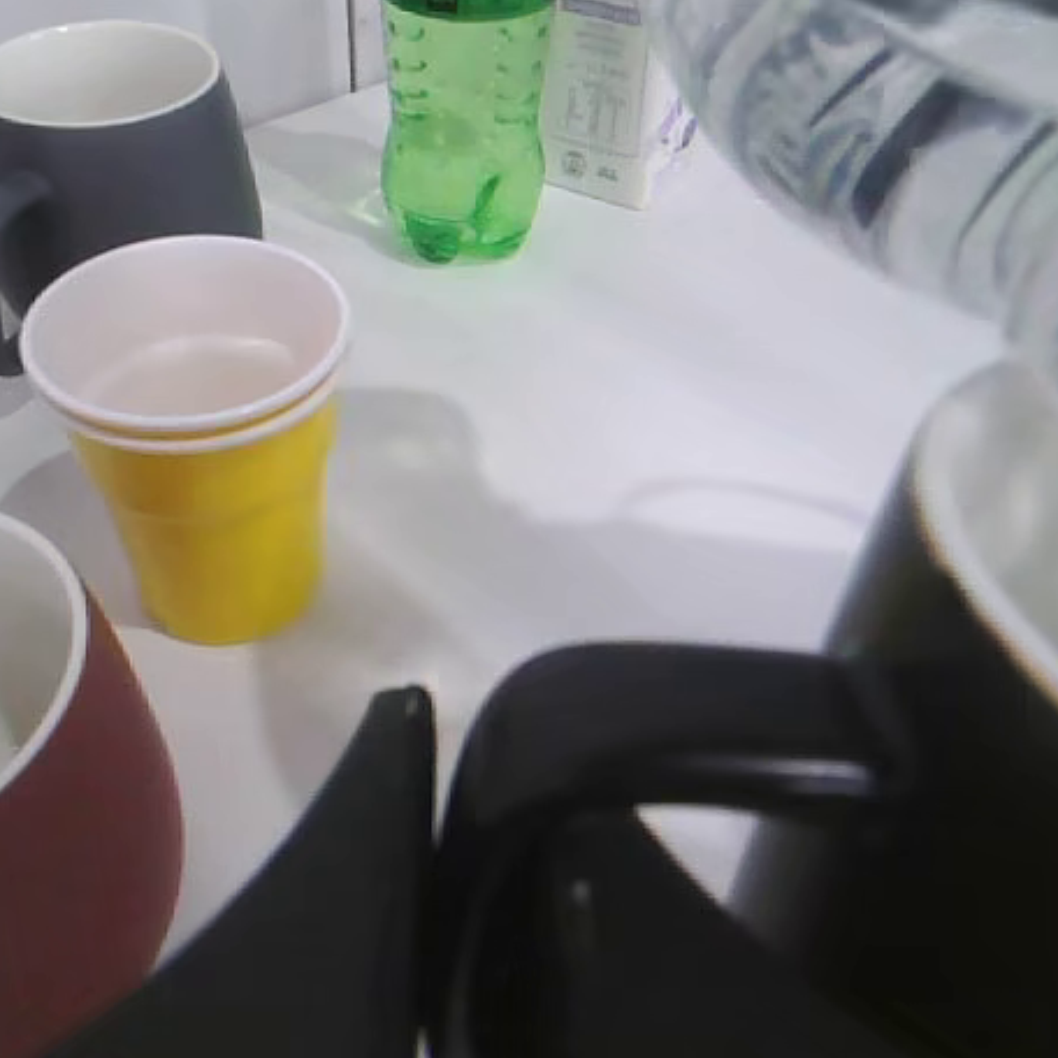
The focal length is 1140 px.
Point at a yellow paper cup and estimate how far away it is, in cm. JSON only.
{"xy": [196, 439], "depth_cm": 23.5}
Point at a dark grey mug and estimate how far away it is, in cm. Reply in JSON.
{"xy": [103, 168], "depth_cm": 34.5}
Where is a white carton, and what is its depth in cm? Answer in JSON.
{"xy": [602, 80], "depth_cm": 44.2}
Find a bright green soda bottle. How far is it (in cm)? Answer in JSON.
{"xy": [462, 89], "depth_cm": 39.9}
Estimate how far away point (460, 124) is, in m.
0.41
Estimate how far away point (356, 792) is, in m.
0.09
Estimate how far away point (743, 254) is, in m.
0.44
